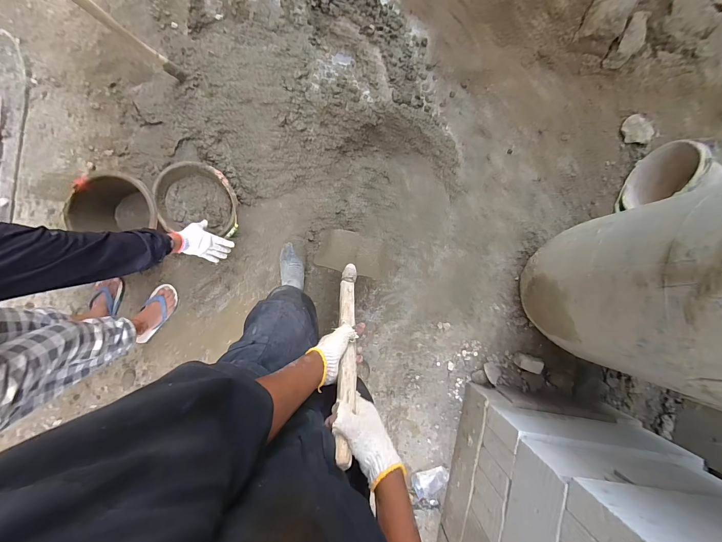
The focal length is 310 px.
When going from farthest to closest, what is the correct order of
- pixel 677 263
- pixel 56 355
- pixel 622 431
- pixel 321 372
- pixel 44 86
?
pixel 44 86 → pixel 622 431 → pixel 56 355 → pixel 677 263 → pixel 321 372

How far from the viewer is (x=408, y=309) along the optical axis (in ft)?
4.253

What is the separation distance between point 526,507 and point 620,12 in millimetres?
1757

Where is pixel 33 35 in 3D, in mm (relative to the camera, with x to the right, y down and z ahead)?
(-1298, -934, 1230)

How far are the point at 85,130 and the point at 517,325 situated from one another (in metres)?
1.907

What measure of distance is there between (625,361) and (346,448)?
2.433ft

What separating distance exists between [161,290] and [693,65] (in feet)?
7.969

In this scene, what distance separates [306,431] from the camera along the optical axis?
47.5 cm

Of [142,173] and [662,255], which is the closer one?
[662,255]

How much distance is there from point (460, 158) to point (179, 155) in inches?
44.60

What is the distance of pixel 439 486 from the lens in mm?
1283

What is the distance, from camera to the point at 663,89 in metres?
1.358

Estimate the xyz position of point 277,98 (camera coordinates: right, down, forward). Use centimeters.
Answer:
(-30.6, -63.0, 113.5)

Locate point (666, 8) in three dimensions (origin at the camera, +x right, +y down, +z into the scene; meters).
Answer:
(1.194, -1.022, 1.212)

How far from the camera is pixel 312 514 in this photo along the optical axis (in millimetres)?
317

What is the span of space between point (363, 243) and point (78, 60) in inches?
53.74

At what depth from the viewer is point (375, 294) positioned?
129.6 centimetres

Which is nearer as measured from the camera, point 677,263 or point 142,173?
point 677,263

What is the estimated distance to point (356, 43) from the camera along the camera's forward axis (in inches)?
46.71

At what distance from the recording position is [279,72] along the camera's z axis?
1146 mm

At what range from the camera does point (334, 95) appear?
1.167m

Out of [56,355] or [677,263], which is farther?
[56,355]

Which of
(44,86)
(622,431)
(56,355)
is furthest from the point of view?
(44,86)
